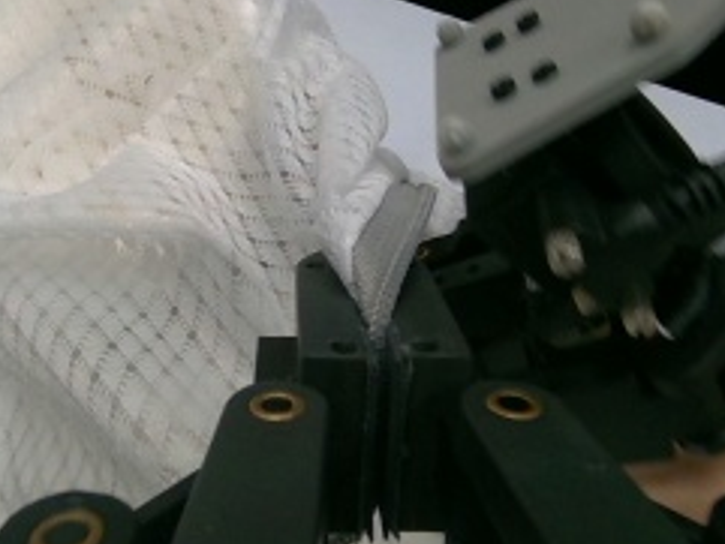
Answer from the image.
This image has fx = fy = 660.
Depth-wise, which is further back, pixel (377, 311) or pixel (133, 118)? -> pixel (133, 118)
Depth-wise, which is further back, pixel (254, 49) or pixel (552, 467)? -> pixel (254, 49)
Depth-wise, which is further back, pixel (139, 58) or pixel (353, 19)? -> pixel (353, 19)
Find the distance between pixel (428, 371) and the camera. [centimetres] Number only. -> 7.9
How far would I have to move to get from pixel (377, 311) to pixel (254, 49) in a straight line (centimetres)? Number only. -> 9.4
